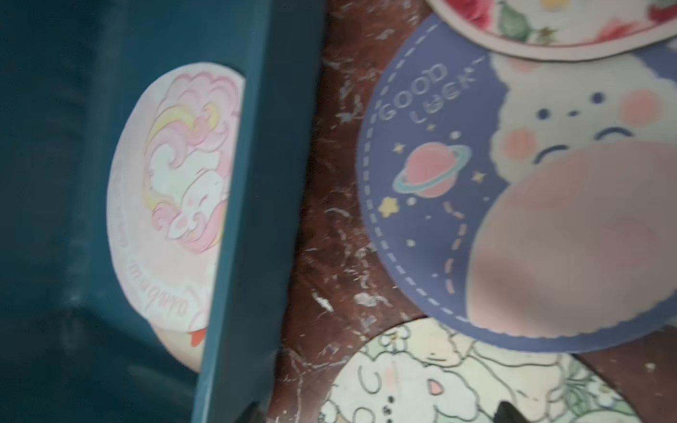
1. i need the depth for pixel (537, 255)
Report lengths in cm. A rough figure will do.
about 14 cm
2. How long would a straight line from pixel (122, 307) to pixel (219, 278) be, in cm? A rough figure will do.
about 19 cm
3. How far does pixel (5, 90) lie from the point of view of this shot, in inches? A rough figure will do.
about 11 in
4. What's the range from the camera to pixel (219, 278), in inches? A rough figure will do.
about 5 in
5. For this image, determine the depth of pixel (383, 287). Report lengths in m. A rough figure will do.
about 0.18 m
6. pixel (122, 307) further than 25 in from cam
no
